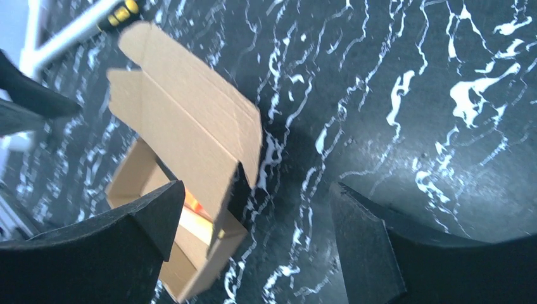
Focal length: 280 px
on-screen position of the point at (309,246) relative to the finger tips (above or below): below
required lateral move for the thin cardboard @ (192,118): left
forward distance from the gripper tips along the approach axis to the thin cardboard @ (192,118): 10 centimetres
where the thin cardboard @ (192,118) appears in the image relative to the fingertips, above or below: above
